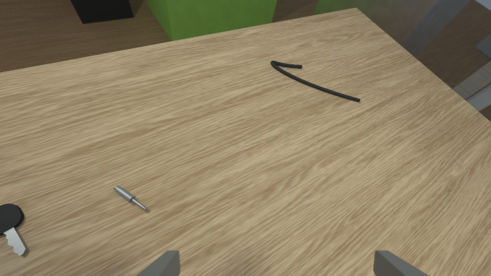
To land the fingertips on the plug, translate the gripper 5.5 inches left, 0.3 inches up and 3.7 inches forward.
Measured against the claw, the surface at <19, 272> lies left.
In gripper coordinates, the offset from the fingertips to the surface at <104, 132> is 7.5 inches left, 2.8 inches up and 5.4 inches forward.
In the left-right direction, the key is displaced from the claw by 9.0 inches left.
The fingertips would come level with the key after a forward move of 2.5 inches.
The remaining forward travel before the fingers are even with the surface at <19, 272> is 1.9 inches.
